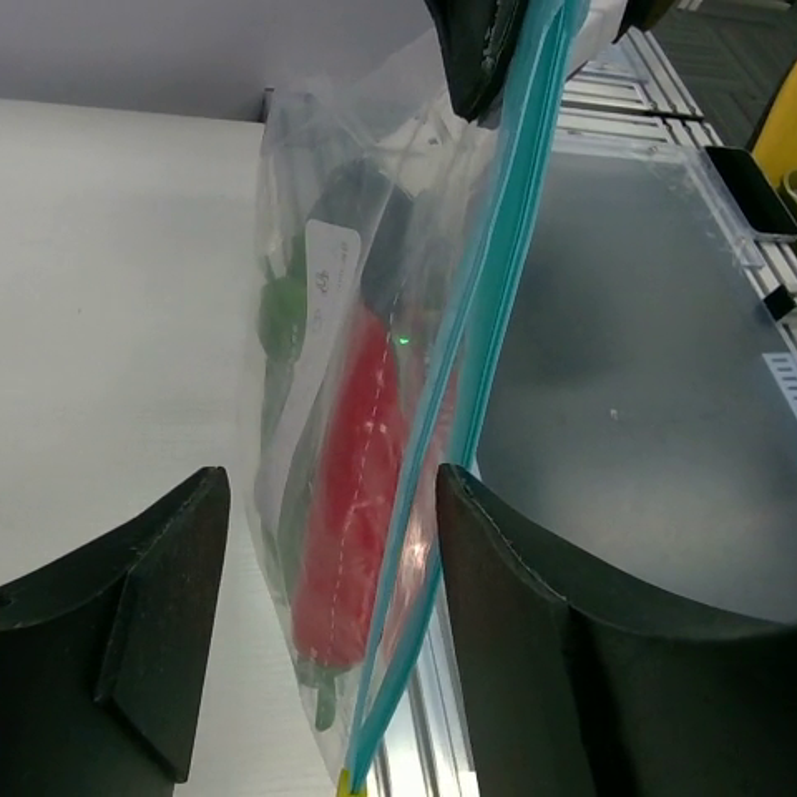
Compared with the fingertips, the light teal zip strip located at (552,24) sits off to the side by 1.6 in to the right.
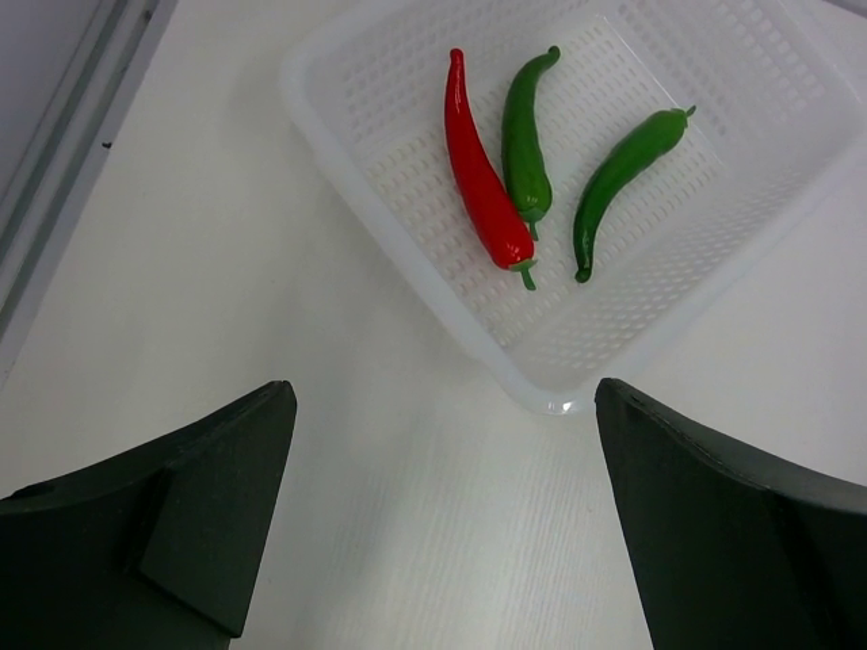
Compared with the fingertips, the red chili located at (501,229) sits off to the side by 1.5 in to the right.
